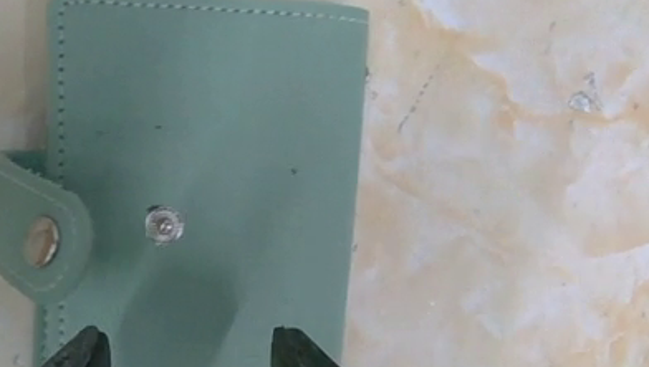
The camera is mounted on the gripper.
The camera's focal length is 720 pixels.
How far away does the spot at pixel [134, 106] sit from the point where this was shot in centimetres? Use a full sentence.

In this image, the depth of the spot at pixel [134, 106] is roughly 15.7 cm.

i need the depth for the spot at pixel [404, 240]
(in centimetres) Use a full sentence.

Judging by eye, the spot at pixel [404, 240] is 20.6 cm from the camera.

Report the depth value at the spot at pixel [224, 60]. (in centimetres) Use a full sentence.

The distance from the camera to the spot at pixel [224, 60] is 16.3 cm.

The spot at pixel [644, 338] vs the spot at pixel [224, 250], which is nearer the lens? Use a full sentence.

Looking at the spot at pixel [644, 338] and the spot at pixel [224, 250], the camera sits closer to the spot at pixel [224, 250].

